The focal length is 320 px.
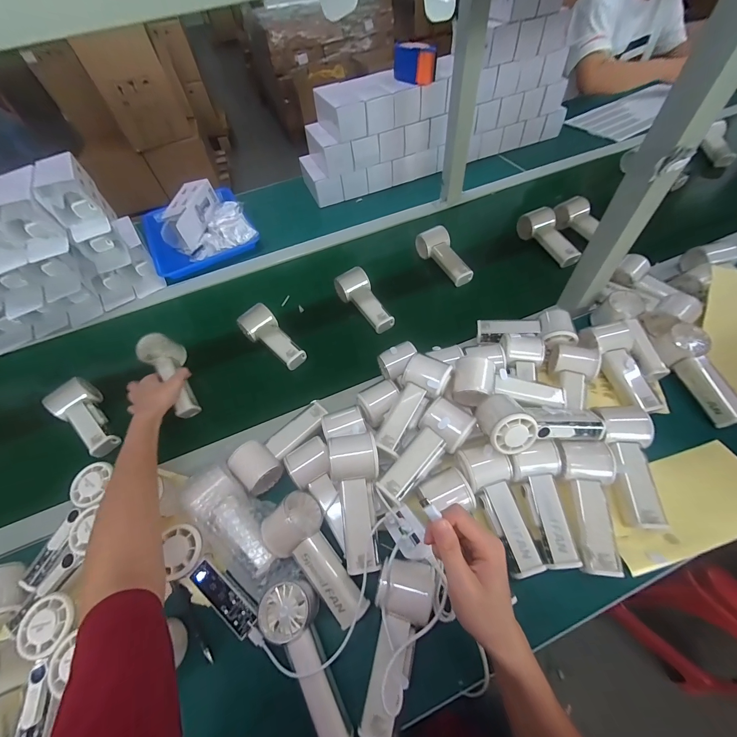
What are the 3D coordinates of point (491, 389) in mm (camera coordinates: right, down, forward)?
(168, 28, 437)

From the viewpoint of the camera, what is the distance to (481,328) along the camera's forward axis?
1.828 ft

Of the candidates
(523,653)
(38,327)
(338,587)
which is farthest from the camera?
(38,327)

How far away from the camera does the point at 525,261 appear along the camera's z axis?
0.73 m

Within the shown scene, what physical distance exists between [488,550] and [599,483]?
226 millimetres

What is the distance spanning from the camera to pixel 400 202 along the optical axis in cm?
93.1

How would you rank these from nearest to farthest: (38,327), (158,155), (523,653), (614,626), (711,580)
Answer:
(523,653)
(711,580)
(38,327)
(614,626)
(158,155)

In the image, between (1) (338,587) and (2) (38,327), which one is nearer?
(1) (338,587)

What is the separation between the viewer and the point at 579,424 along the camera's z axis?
408 millimetres

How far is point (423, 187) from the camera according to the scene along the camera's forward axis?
3.047 feet

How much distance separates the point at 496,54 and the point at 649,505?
100.9 cm

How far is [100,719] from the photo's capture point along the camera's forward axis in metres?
0.19

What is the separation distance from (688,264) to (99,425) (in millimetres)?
1097

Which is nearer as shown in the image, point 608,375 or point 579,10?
point 608,375

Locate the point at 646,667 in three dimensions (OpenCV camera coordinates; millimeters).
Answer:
(686, 737, 787)

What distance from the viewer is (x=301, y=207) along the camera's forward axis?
100.8cm

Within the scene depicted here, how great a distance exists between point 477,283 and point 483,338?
0.25m

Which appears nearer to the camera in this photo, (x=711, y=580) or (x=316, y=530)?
(x=316, y=530)

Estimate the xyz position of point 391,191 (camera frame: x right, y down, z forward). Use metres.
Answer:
(0.065, -0.508, 0.915)

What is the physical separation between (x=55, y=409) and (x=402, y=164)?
94.3 cm

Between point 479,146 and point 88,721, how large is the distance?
4.084 feet

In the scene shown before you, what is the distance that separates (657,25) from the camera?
1.15 metres

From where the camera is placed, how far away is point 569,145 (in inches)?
39.95
